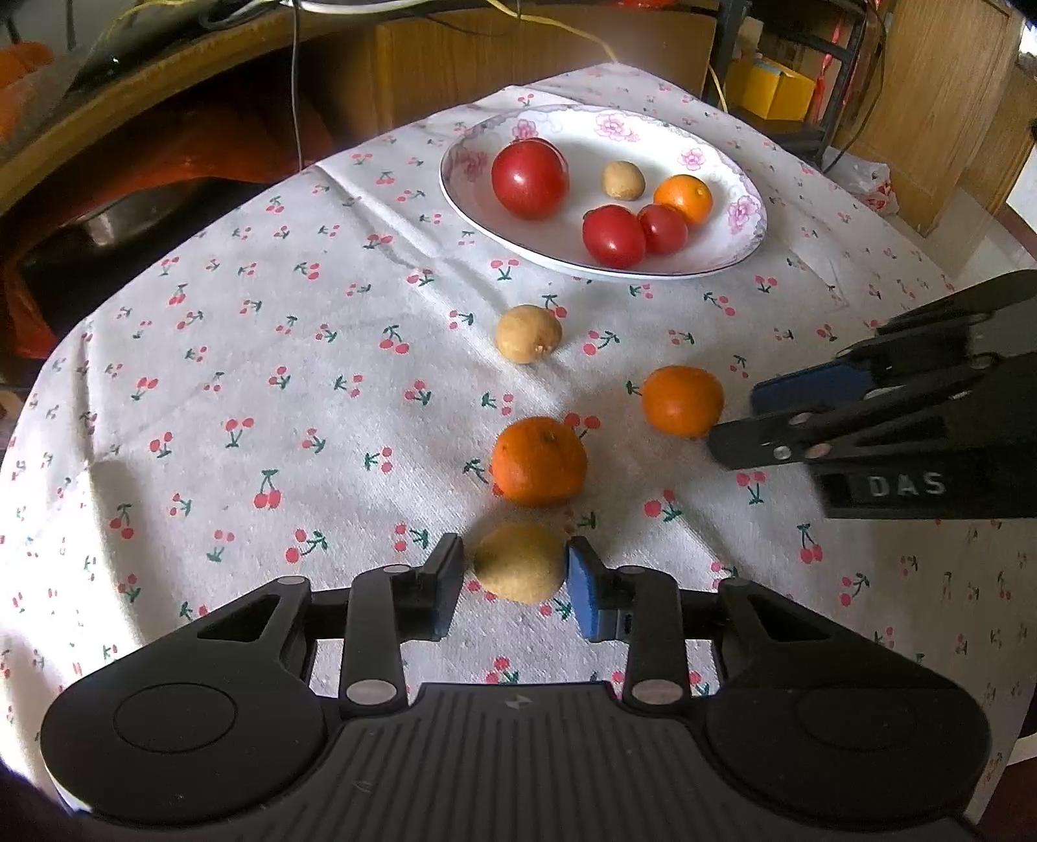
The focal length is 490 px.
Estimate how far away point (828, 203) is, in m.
0.293
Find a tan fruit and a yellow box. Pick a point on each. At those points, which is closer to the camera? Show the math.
Tan fruit: pixel (518, 562), depth ≈ 13.7 cm
Yellow box: pixel (767, 88), depth ≈ 68.7 cm
Compare the depths: 13.7 < 68.7
Closer: tan fruit
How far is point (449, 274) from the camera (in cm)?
23.0
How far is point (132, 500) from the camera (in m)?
0.165
